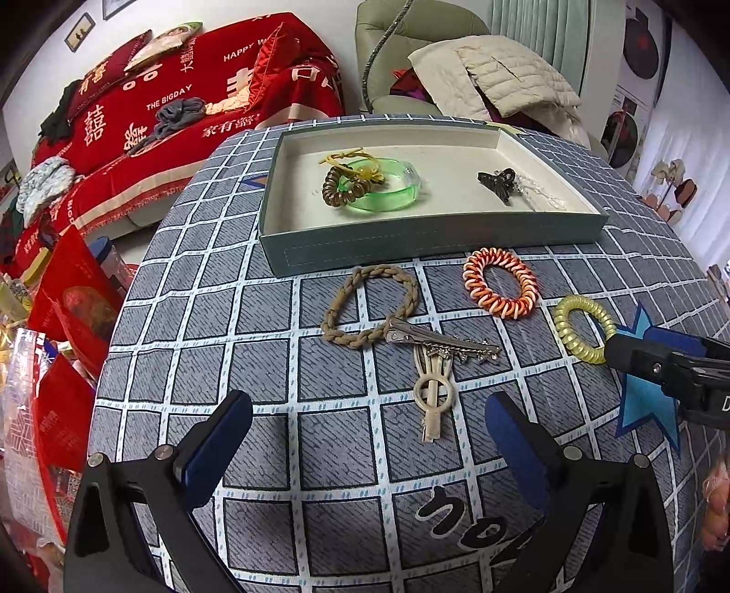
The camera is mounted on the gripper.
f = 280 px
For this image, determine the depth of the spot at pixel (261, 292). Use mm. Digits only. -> 169
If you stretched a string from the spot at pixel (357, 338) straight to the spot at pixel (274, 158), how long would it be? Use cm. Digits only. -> 19.8
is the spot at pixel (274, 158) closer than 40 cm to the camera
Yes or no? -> yes
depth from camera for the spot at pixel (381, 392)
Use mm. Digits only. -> 132
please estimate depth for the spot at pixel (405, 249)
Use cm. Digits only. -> 17.6
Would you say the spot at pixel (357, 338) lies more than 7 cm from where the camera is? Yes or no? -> yes
